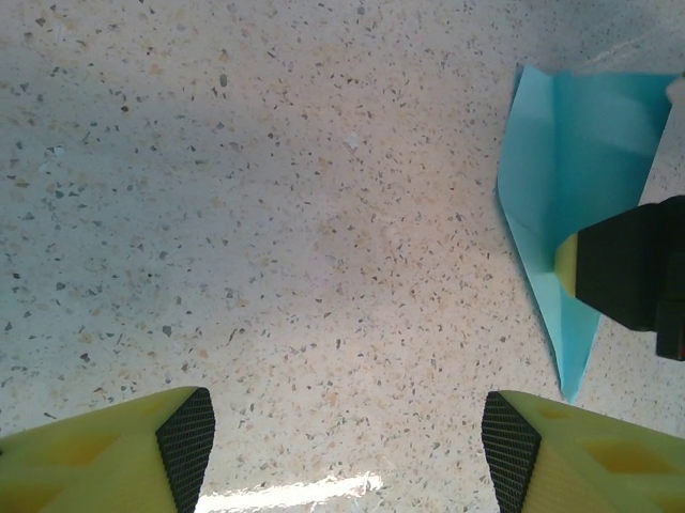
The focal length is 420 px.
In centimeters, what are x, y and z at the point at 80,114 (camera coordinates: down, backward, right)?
(-5.2, -15.0, -9.5)

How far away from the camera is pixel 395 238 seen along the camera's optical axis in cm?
20.8

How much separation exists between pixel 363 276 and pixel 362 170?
0.169 feet

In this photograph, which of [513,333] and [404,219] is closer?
[404,219]

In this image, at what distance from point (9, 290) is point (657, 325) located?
0.794 feet

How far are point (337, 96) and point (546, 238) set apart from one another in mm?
156

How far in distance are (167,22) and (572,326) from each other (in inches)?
10.56

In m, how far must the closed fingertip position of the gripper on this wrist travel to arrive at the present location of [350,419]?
0.104

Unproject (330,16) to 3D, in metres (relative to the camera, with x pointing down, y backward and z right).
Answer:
(-0.117, -0.202, -0.006)

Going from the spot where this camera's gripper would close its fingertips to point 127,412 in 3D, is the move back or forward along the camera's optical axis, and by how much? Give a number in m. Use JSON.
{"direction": "back", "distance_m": 0.017}

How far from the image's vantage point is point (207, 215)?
168 mm

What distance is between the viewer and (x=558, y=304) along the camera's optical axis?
256mm

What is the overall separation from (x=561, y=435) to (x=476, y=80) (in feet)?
0.733

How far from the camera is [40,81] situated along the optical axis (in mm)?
146

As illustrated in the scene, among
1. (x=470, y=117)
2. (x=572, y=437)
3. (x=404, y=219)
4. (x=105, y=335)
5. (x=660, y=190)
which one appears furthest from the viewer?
(x=660, y=190)

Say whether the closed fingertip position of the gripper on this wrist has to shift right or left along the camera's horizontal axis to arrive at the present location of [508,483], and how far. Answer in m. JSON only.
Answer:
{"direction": "right", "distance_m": 0.032}

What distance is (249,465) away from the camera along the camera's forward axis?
16.7 centimetres

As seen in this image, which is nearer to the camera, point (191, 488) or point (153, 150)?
point (191, 488)

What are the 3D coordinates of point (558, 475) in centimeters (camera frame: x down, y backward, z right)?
(3.4, -6.4, 3.3)

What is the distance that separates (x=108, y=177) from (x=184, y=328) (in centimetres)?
6.3

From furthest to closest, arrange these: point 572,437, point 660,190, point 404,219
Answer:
point 660,190 > point 404,219 > point 572,437

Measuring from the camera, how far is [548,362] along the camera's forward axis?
251 mm

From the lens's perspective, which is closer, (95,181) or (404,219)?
(95,181)

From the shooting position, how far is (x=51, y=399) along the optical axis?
14.0cm

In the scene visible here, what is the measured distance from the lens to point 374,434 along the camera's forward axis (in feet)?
0.636

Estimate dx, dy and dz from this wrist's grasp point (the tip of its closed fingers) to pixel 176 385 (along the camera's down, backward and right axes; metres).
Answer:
(0.015, -0.065, -0.065)

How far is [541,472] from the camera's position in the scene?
0.225 ft
